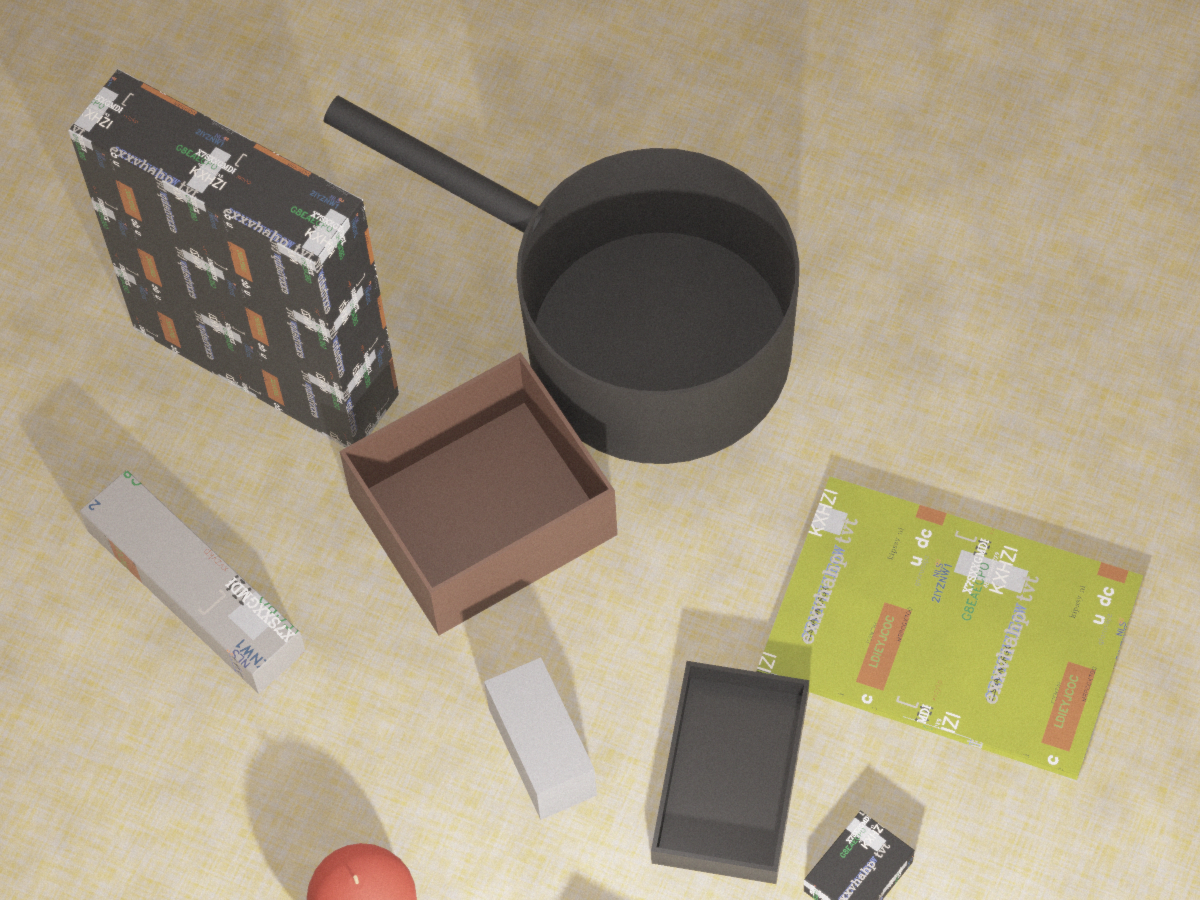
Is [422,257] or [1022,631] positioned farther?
[422,257]

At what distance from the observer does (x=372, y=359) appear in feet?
7.626

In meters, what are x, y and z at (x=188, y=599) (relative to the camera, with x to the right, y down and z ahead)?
(-0.288, 0.105, 2.304)

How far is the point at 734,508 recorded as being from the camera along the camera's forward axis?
2.362 metres

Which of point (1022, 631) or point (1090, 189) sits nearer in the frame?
point (1022, 631)

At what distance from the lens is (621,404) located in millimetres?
2298

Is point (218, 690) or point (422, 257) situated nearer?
point (218, 690)

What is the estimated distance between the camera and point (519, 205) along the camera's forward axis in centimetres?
234.4

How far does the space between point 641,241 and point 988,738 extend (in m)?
0.467

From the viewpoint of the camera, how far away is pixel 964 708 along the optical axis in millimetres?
2279

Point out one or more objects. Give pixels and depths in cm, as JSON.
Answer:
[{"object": "box", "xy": [193, 581], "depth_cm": 231.0}, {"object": "tray", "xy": [730, 772], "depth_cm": 227.0}]

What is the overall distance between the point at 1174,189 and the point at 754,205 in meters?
0.335

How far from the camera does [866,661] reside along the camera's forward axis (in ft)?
7.535

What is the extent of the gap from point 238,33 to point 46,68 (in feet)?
0.494

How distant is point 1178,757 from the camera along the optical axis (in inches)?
89.29

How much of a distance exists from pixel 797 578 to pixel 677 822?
199 mm

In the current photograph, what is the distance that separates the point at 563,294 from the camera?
8.004 ft

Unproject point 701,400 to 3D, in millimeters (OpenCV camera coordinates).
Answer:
(71, -35, 2294)
